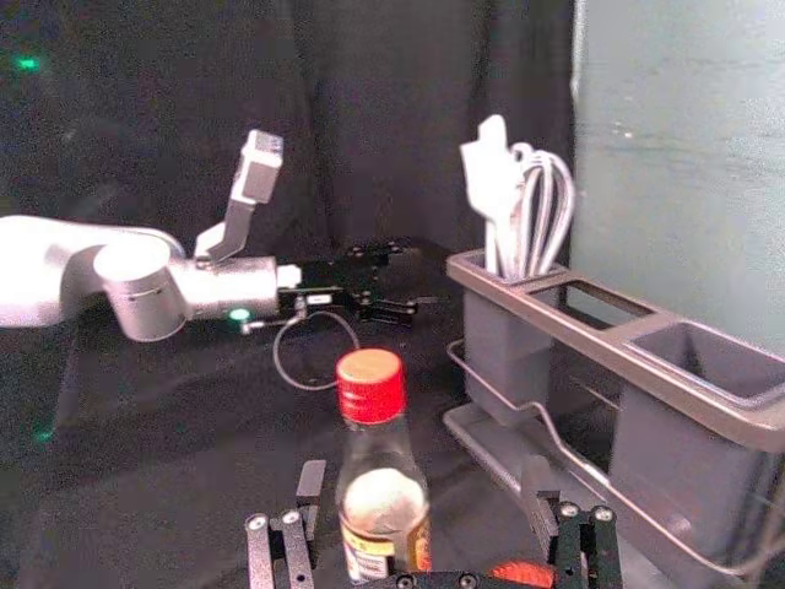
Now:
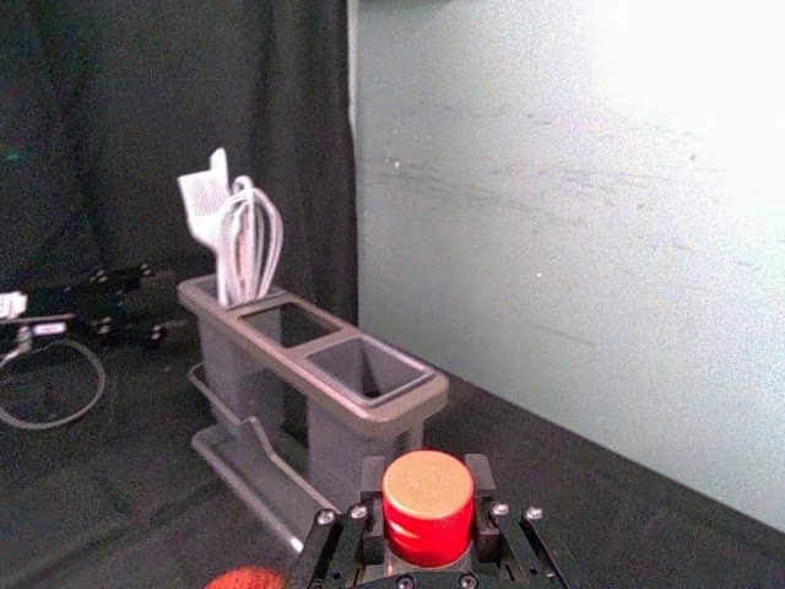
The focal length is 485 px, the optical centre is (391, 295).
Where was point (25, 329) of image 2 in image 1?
[300, 298]
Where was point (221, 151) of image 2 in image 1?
[496, 118]
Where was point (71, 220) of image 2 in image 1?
[309, 204]
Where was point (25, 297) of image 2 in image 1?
[299, 269]
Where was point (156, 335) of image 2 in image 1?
[410, 310]
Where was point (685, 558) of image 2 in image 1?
out of view
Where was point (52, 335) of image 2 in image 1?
[321, 305]
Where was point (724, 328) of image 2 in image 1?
out of view
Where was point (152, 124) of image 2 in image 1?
[378, 110]
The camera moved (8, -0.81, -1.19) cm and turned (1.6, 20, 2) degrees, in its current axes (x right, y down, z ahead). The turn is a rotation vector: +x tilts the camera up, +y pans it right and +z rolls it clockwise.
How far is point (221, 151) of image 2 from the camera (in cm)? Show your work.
In image 1: (496, 118)
Lens distortion: small
Without the rotation = (496, 118) rotated by (-1.6, -20, -2) degrees = (319, 135)
Shift in x = 319 - 221 = 98 px
Pixels from centre = 319 - 391 = -72 px
Depth = (focal length * move right - pixels from centre * move ahead) / shift = (485 * 8 - (-72) * (-1.19)) / 98 = (3880 - 85.68) / 98 = 3794.32 / 98 = 38.7 cm
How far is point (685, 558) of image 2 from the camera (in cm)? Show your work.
In image 1: out of view, so can't triangulate
Depth by eye: about 35.7 cm
